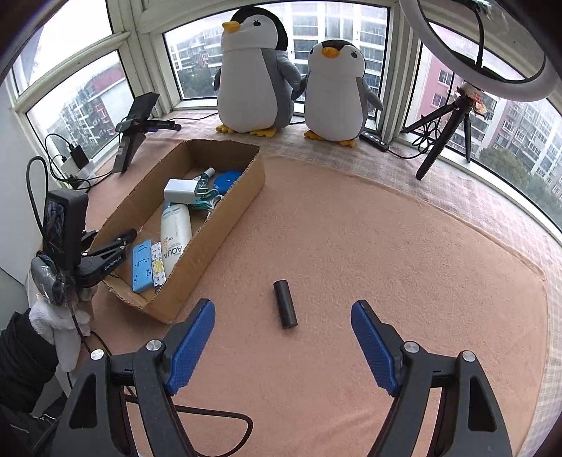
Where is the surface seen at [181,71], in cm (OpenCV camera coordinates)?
(-35.0, -57.9, 51.9)

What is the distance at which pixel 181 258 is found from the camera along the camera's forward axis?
0.636ft

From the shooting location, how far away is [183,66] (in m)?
0.50

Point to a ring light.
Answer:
[492,70]

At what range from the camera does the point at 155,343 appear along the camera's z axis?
0.220 feet

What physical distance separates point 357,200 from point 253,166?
16.3 centimetres

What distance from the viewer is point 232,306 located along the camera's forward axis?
0.734ft

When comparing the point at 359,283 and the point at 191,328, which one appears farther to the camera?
the point at 359,283

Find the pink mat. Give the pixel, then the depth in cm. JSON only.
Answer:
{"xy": [386, 246], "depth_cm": 26.8}

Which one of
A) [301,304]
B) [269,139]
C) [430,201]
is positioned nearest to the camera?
[301,304]

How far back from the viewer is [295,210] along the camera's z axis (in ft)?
0.99

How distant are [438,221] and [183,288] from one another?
380 millimetres

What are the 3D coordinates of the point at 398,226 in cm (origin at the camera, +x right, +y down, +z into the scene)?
(17.1, -1.9, 28.5)

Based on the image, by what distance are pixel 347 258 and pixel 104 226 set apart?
33.3cm

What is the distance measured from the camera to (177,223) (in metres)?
0.26

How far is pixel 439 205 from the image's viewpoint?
305mm

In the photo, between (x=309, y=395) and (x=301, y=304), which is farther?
(x=301, y=304)

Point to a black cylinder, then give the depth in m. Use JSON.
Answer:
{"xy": [285, 304], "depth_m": 0.216}

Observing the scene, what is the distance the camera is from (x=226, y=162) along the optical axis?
333 mm

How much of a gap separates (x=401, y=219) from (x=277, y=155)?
0.795ft

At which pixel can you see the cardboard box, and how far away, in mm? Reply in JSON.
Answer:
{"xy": [224, 225], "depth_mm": 256}

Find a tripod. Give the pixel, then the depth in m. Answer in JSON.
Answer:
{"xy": [446, 129], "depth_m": 0.243}
